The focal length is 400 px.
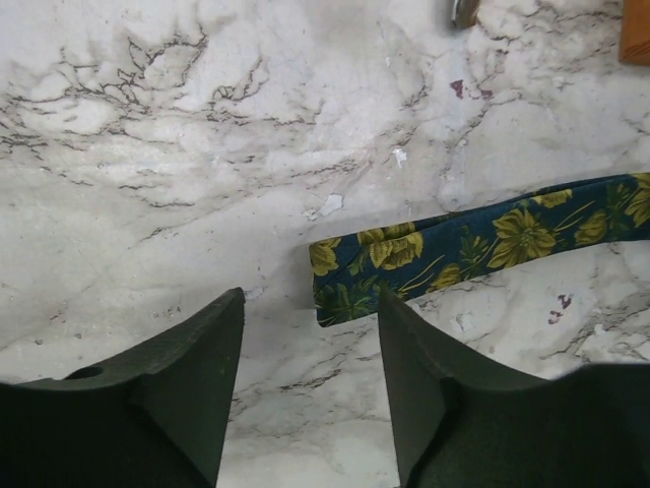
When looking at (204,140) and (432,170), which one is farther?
(432,170)

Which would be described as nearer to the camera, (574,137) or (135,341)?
(135,341)

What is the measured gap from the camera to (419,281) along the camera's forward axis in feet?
0.622

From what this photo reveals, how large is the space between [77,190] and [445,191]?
166mm

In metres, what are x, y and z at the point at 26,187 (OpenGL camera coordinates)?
(-0.118, 0.024, -0.154)

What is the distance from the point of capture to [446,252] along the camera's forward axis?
0.188 m

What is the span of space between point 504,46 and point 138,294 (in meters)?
0.212

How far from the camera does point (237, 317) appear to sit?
0.138 meters

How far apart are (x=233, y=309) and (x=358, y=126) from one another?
0.344 ft

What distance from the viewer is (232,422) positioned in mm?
186

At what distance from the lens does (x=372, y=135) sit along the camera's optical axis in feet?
0.616

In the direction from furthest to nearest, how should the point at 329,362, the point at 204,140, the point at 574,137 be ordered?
the point at 574,137 → the point at 329,362 → the point at 204,140

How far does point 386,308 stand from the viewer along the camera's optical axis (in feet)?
0.431

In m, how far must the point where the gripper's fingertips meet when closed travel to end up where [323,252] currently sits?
0.031

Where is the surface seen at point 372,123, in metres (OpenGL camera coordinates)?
(0.021, 0.059, -0.187)

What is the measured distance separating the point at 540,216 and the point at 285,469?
178 mm

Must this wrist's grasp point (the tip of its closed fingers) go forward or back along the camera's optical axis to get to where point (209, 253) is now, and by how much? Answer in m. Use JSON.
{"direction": "forward", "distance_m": 0.025}

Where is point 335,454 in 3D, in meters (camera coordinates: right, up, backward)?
(0.004, -0.105, -0.202)

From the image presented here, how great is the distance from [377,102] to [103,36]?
0.384 ft

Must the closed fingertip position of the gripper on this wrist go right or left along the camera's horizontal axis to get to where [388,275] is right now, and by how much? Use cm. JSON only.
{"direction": "right", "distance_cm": 3.4}

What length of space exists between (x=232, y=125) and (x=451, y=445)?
15.0 centimetres

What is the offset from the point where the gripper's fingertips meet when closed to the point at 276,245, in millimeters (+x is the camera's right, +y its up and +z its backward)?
(-17, 20, -33)

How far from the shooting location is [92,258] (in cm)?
16.3

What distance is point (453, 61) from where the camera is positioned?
19.4 cm

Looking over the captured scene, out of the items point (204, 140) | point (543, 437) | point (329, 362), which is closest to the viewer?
point (543, 437)

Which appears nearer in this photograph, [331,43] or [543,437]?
[543,437]

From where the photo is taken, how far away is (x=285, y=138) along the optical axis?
17.8 centimetres
